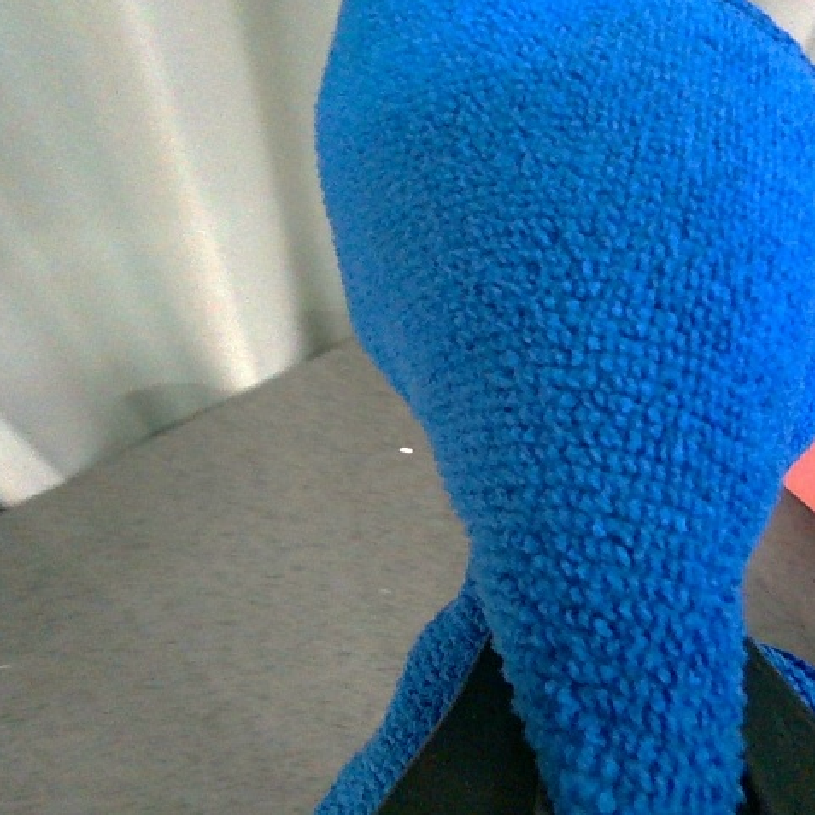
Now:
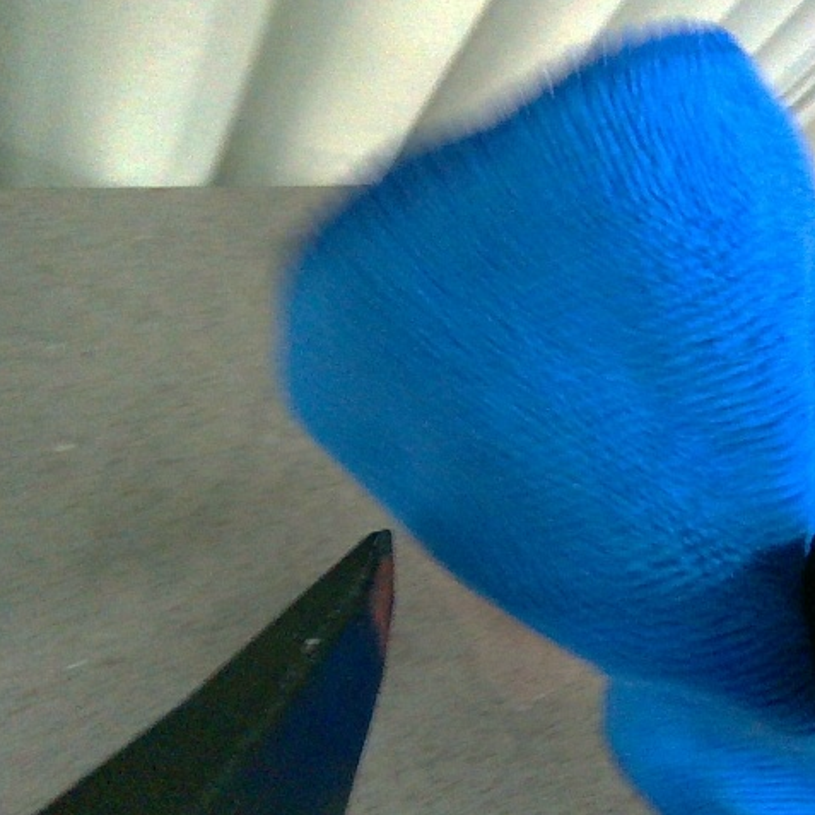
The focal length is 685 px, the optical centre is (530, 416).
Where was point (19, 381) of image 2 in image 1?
[274, 535]
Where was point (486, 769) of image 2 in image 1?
hidden
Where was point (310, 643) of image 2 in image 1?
on the gripper
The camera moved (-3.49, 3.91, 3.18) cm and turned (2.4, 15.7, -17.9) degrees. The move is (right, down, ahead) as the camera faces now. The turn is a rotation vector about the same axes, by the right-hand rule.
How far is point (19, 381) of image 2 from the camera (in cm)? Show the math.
Match in image 1: (274, 535)
Lens distortion: small
With the camera's turn undone = (274, 535) rotated by (-2.4, -15.7, 17.9) degrees = (-6, 455)
Parallax in y = 455 − 381 = 74 px
Pixels from centre = 455 − 416 = 39 px
Depth = (focal length × move down − pixels from centre × move ahead) ÷ parallax = (685 × 3.91 − 39 × 3.18) ÷ 74 = (2678.35 − 124.02) ÷ 74 = 2554.33 ÷ 74 = 34.5 cm
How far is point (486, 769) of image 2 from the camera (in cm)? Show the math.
Match in image 1: hidden, so can't triangulate
Depth by eye ≈ 36.4 cm
